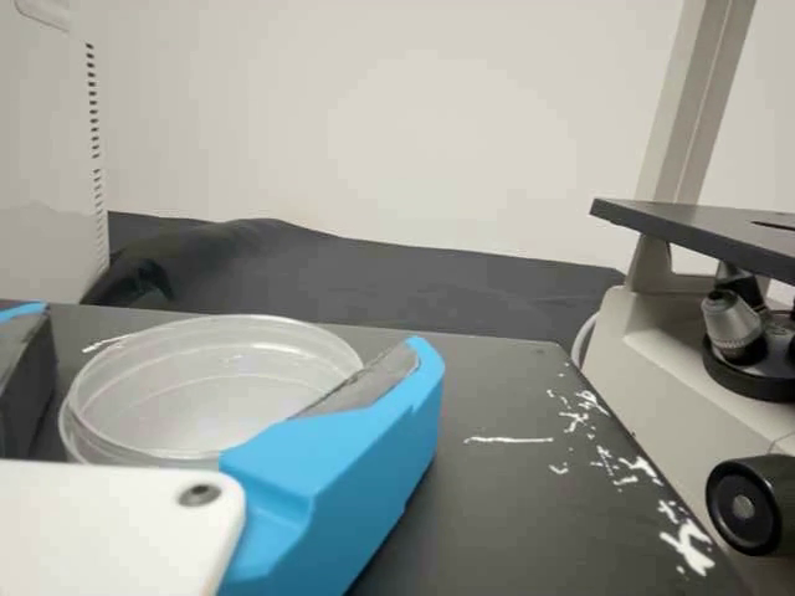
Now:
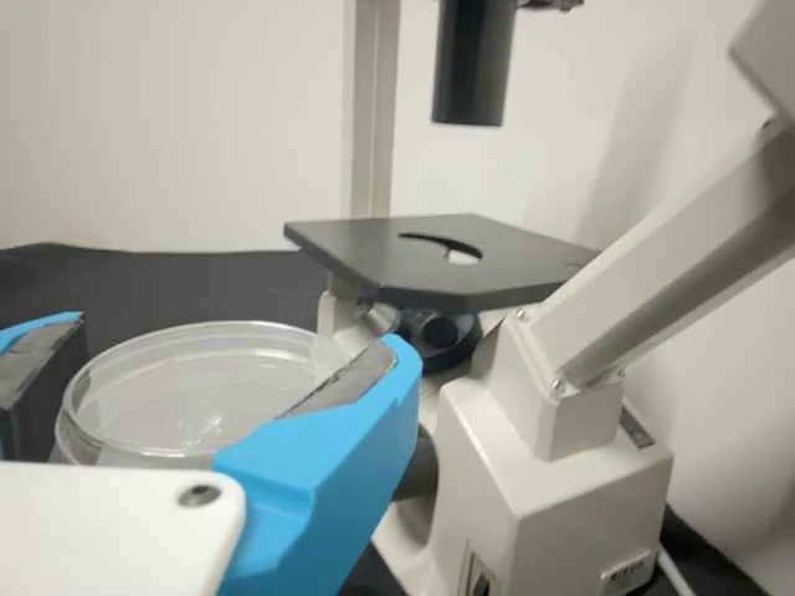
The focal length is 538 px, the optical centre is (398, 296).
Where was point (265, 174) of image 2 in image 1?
[500, 101]
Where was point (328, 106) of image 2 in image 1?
[589, 26]
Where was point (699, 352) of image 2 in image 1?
out of view
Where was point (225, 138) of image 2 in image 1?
[467, 57]
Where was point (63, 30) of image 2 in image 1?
out of view
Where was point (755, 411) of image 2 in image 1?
out of view
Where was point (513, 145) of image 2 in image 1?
out of view
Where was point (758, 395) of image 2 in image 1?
out of view
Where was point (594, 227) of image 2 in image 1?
out of view
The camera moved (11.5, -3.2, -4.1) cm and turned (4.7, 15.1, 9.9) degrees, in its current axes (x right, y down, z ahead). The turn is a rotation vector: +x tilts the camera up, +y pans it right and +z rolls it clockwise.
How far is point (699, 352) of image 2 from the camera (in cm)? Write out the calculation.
In image 1: out of view, so can't triangulate
Depth ≈ 41.9 cm
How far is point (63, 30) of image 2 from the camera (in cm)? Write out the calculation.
In image 1: out of view, so can't triangulate
Depth ≈ 87.4 cm
